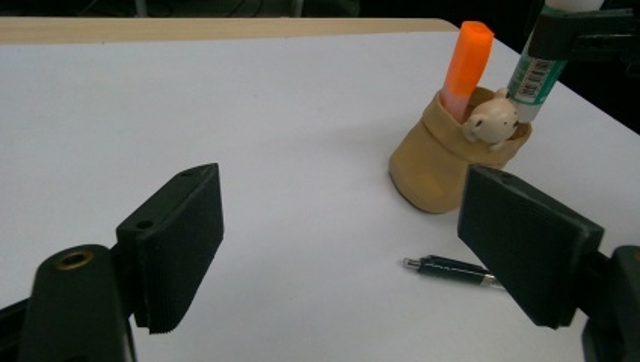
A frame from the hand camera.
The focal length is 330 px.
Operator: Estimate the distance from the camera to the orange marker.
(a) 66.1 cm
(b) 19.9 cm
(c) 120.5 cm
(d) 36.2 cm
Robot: b
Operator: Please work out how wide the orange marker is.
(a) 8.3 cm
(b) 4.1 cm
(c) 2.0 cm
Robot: c
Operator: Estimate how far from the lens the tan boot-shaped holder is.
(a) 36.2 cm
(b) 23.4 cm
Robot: b
